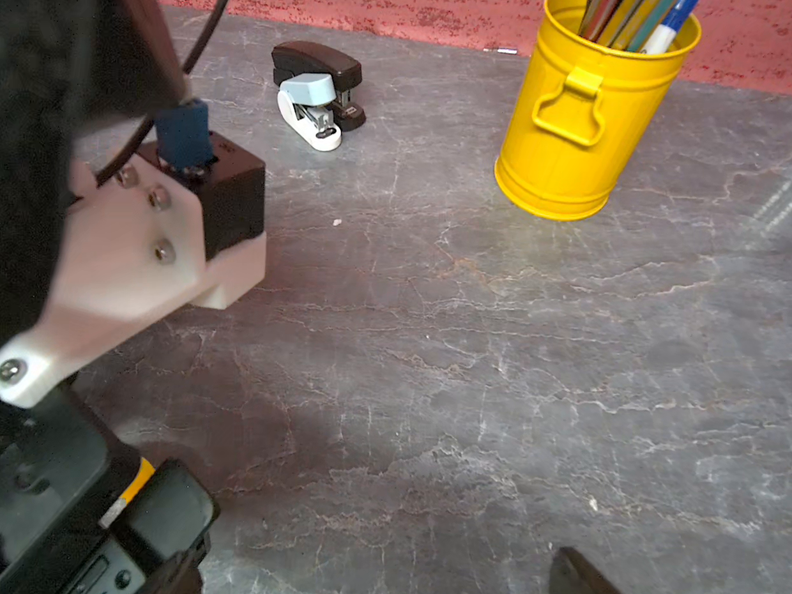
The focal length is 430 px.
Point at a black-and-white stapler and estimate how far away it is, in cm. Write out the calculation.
Position in the image: (319, 74)
Endpoints: (314, 42), (325, 150)
Size in the image = sqrt((325 - 314)^2 + (150 - 42)^2) = 109 px
True size: about 8.9 cm
Distance from the camera = focal length * true size / size in the image = 430 * 8.9 / 109 = 35.1 cm
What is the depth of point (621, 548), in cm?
21.0
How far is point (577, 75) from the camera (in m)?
0.250
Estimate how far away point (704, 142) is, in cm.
39.0
